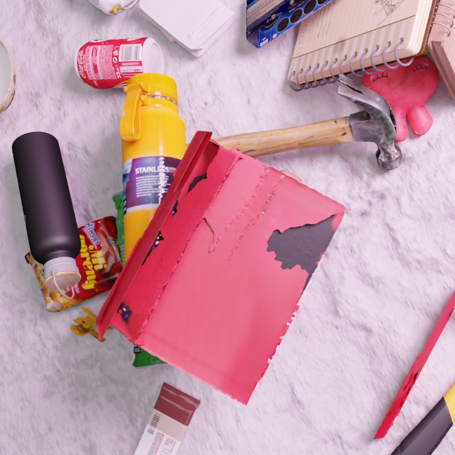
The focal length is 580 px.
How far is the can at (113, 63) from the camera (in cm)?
77.1
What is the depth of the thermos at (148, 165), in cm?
67.1
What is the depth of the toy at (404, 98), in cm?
69.6
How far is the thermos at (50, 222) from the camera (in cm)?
74.3
